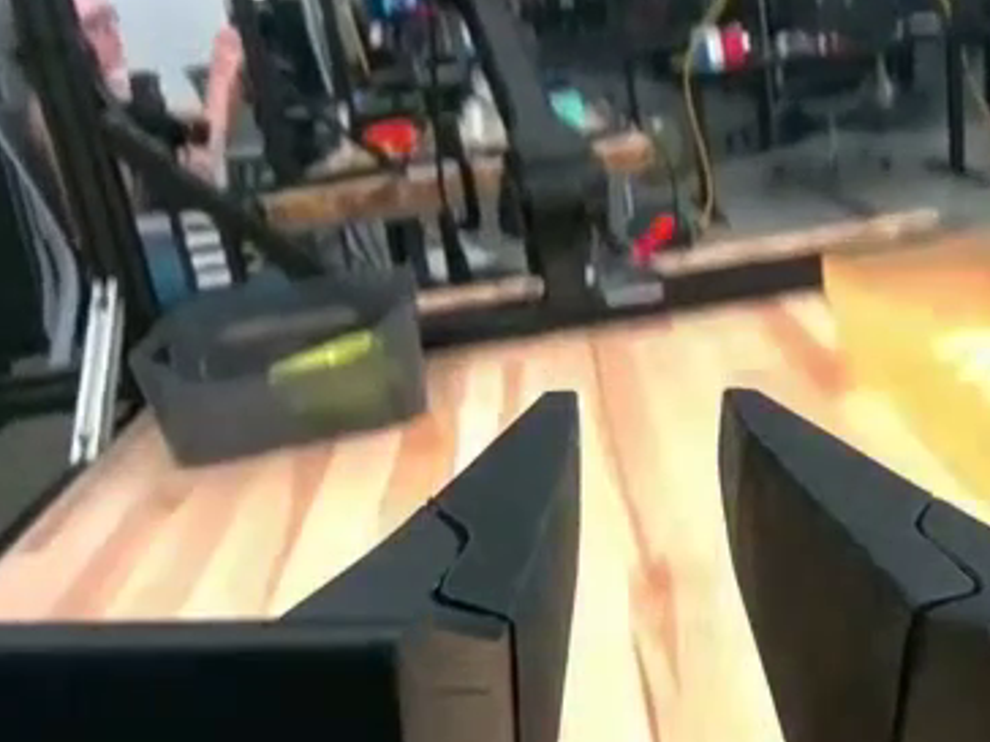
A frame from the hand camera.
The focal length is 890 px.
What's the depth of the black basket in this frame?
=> 27.1in
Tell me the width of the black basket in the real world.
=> 7.2in
